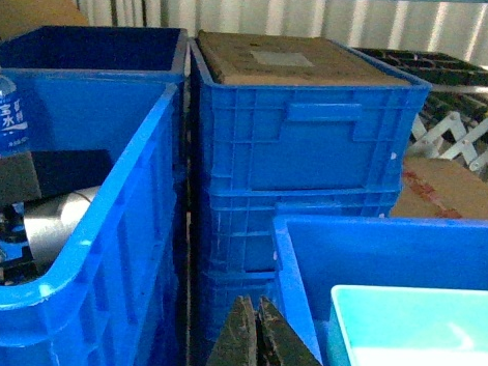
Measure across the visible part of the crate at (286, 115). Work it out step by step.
Real size ≈ 31.8 cm
Opposite edges: (199, 115), (415, 115)
Size in pixels = 415 − 199 = 216 px
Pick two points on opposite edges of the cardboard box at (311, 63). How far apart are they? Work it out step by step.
Real size ≈ 28.7 cm
Opposite edges: (205, 57), (375, 67)
Size in pixels = √((375 − 205)² + (67 − 57)²) = 170 px
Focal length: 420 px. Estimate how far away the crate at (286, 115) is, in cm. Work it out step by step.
Depth = focal length × real size / size in pixels = 420 × 31.8 / 216 = 61.8 cm
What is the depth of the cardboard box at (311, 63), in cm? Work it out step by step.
Depth = focal length × real size / size in pixels = 420 × 28.7 / 170 = 70.9 cm
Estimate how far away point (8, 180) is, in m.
0.407
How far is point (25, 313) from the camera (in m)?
0.196
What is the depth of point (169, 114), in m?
0.501
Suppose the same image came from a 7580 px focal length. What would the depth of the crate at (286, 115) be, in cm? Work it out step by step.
Depth = focal length × real size / size in pixels = 7580 × 31.8 / 216 = 1115.9 cm
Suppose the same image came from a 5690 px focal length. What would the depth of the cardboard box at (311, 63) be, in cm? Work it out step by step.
Depth = focal length × real size / size in pixels = 5690 × 28.7 / 170 = 960.6 cm
